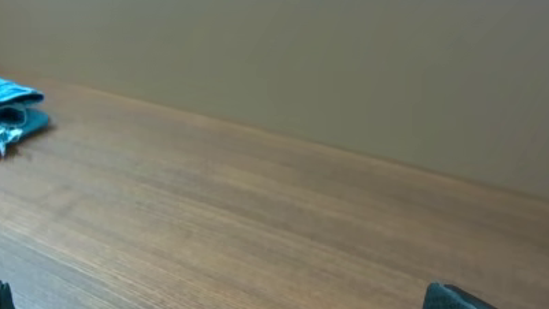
What's the camera's distance to pixel (129, 290)?
Answer: 351 mm or so.
What's the camera's distance to pixel (418, 122)?
Answer: 600 mm or so.
What's the camera's distance to pixel (56, 256)?
Answer: 373 mm or so.
What's the camera's distance to pixel (538, 145)?
Answer: 561 mm or so.
What's the camera's distance to pixel (362, 100)?
Answer: 614 mm or so.
